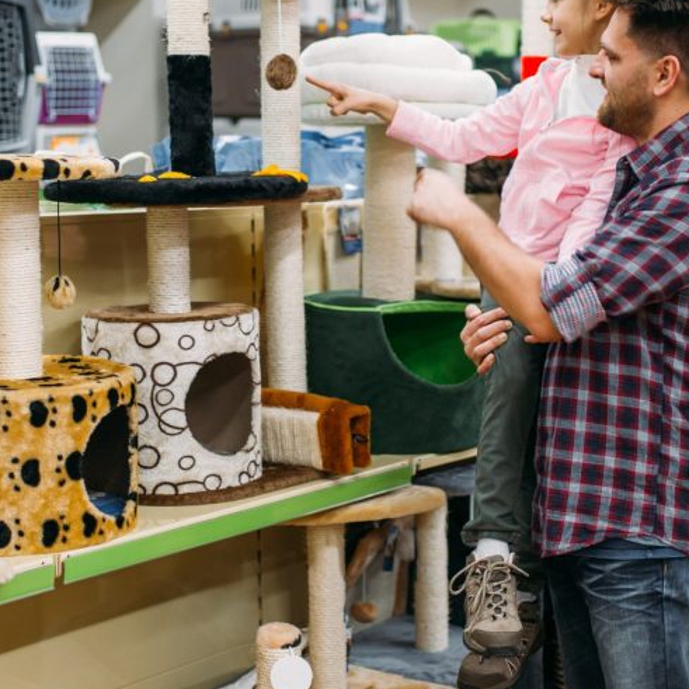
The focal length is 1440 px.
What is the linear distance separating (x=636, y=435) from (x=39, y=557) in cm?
73

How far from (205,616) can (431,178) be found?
1154 mm

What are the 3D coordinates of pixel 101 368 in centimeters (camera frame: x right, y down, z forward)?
(-32, 3, 192)

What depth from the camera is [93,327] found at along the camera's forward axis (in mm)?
2027

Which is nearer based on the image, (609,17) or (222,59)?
(609,17)

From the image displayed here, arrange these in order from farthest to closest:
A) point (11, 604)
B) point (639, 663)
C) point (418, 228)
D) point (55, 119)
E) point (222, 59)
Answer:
point (222, 59), point (55, 119), point (418, 228), point (11, 604), point (639, 663)

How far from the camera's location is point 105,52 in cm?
583

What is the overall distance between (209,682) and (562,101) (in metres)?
1.20

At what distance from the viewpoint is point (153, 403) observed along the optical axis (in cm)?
199

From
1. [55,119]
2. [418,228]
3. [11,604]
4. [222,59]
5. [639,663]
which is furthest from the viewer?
[222,59]

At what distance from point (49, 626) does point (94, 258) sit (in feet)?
1.88

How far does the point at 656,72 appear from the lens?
1.64 metres

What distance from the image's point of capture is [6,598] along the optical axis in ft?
5.58

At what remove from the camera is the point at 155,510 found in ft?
6.50

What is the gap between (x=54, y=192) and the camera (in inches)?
80.9

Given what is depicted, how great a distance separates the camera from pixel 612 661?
172 centimetres

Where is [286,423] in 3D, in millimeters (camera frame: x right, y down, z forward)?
(-88, 120, 2193)

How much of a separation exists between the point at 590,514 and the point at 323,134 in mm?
1934

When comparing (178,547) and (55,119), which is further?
(55,119)

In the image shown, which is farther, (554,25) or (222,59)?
(222,59)

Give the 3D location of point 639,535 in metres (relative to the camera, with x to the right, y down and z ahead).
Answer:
(0.34, 0.22, 1.68)

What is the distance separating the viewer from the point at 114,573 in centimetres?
234

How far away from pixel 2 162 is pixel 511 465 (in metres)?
0.80
